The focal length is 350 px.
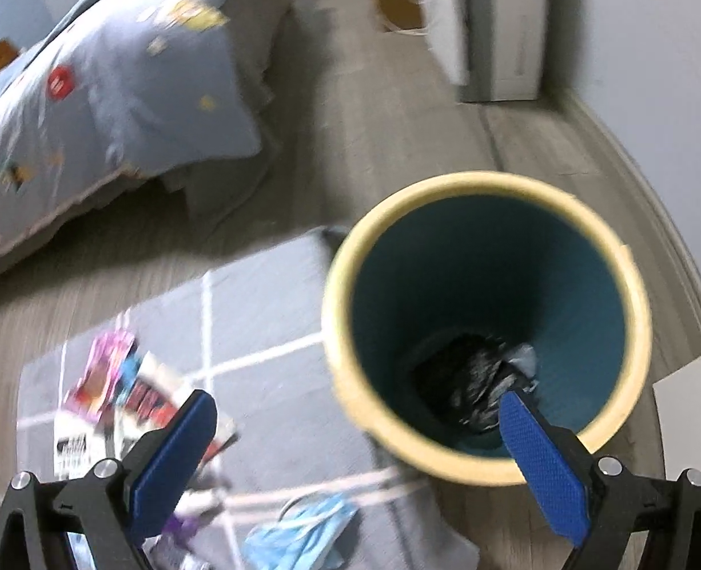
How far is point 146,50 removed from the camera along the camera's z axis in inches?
15.57

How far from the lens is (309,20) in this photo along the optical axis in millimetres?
1411

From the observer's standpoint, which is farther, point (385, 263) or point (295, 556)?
point (385, 263)

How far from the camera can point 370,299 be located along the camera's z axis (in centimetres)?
31.0

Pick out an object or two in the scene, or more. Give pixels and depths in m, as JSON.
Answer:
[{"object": "blue face mask", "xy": [302, 542], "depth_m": 0.181}, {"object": "crumpled black bag", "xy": [471, 382], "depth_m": 0.388}, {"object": "bin", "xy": [482, 324], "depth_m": 0.456}]

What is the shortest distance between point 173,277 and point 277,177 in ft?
1.038

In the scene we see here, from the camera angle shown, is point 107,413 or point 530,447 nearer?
point 530,447

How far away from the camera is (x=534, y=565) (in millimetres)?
306

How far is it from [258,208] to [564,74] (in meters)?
0.827

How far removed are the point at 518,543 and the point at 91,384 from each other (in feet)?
1.777

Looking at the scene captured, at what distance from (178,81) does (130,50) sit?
0.115 meters

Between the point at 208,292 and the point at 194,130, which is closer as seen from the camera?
the point at 208,292

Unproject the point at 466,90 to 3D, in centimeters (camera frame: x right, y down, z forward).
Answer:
(28.6, -49.1, 75.2)

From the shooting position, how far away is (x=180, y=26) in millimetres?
385

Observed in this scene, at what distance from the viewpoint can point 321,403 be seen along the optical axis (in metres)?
0.255

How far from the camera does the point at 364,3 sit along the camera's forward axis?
1.474 meters

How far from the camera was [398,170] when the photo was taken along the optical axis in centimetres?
69.5

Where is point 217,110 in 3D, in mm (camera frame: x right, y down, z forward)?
(-216, -285, 493)
